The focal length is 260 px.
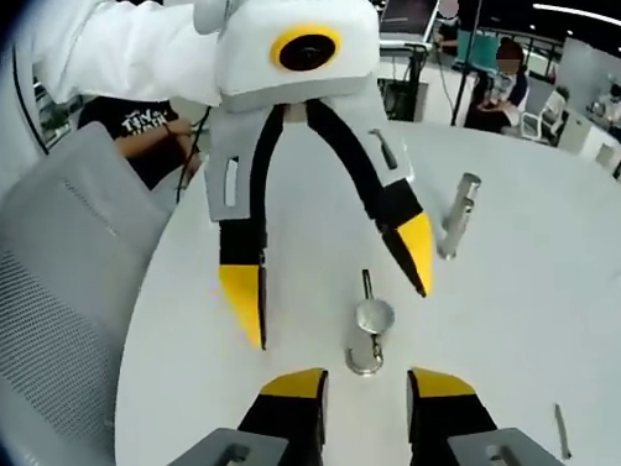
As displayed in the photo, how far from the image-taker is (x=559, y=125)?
1888mm

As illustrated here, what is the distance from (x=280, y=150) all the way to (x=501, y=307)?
0.37 metres

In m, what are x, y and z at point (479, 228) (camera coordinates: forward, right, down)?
(0.247, 0.185, -0.009)

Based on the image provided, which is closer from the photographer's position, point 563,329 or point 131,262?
point 563,329

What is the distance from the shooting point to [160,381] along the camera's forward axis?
15.3 centimetres

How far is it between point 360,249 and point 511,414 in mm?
191

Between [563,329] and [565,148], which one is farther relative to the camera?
[565,148]

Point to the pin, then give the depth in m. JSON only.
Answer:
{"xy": [374, 325], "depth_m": 0.113}

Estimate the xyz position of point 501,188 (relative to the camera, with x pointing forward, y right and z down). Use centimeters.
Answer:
(30.8, 27.6, -7.3)

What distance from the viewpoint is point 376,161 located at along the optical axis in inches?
5.36

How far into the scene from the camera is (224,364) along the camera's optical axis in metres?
0.17

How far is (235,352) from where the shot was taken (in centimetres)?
17.1

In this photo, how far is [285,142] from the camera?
0.43 meters

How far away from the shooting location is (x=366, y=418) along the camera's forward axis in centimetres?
12.9

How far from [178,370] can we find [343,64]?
8.57 inches

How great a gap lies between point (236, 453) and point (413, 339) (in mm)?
152

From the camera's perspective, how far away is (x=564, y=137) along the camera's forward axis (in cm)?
186.3

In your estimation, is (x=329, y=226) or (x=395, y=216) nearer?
(x=395, y=216)
